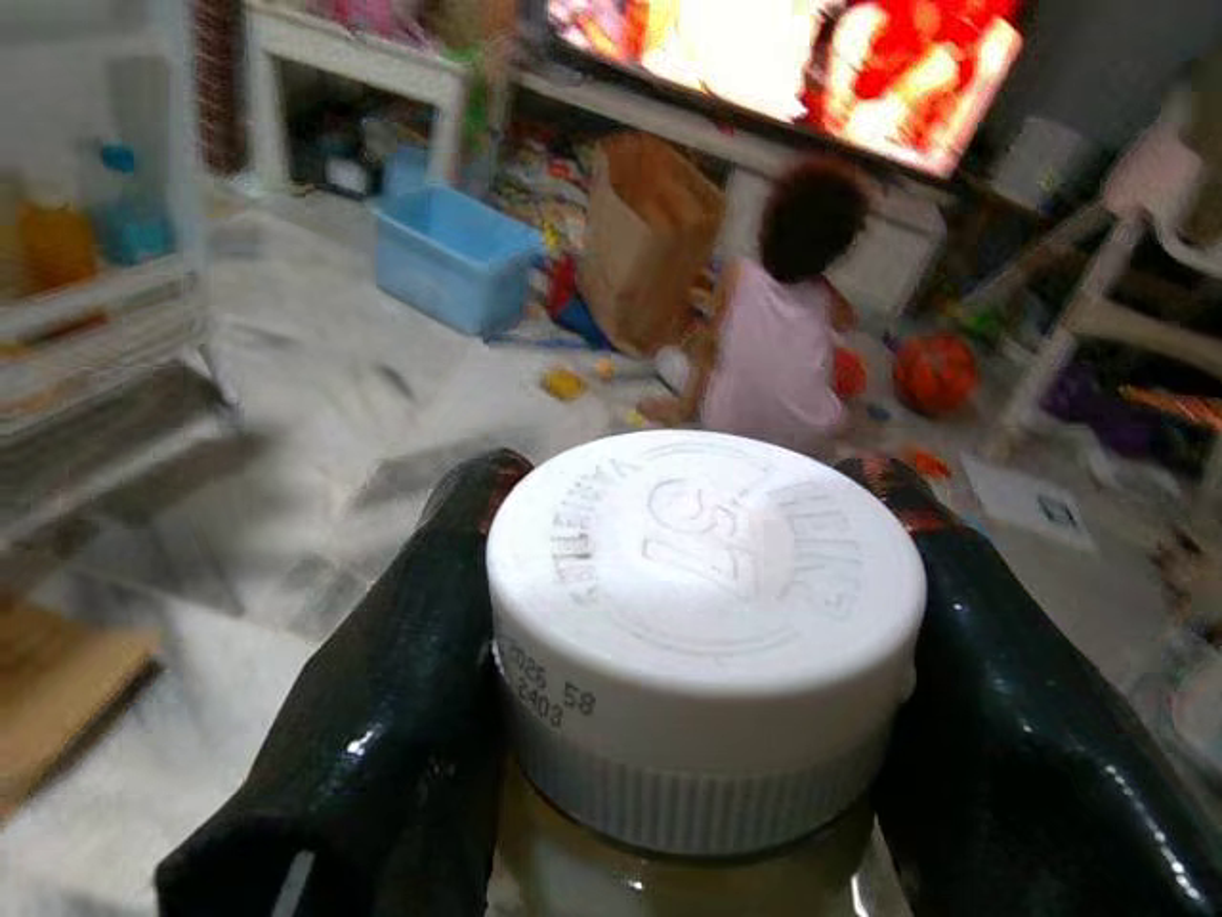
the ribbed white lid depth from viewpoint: 6.0 cm
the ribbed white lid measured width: 3.4 cm
